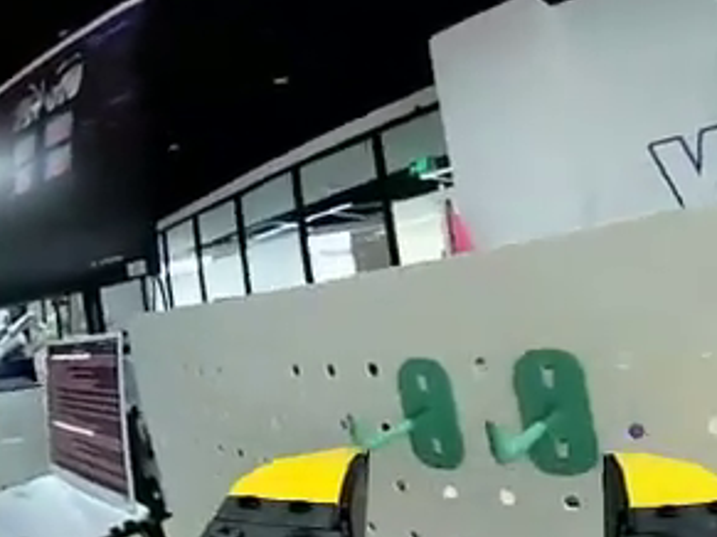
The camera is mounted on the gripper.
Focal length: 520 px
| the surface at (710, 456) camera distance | 119 mm. |
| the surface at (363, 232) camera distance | 4357 mm. |
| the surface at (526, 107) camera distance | 2592 mm. |
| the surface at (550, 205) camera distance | 2533 mm. |
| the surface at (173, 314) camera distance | 340 mm. |
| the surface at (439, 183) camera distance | 3837 mm. |
